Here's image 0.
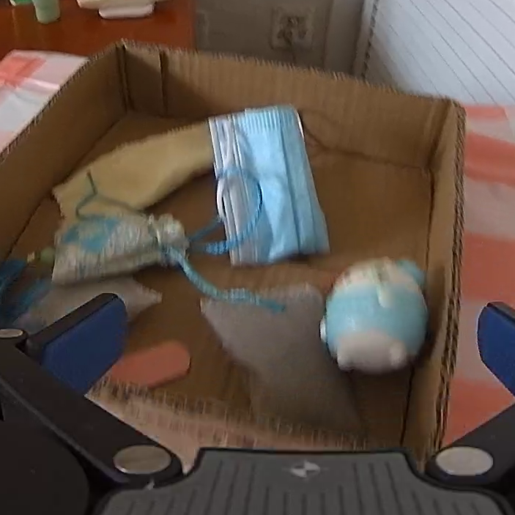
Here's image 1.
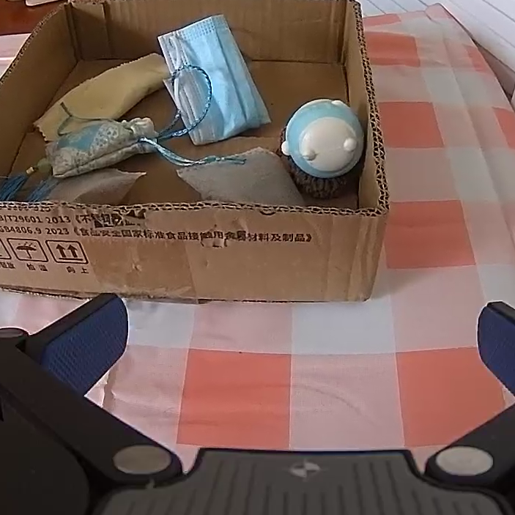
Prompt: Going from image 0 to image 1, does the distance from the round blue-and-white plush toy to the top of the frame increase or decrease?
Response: decrease

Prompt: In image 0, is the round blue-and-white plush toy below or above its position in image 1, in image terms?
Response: below

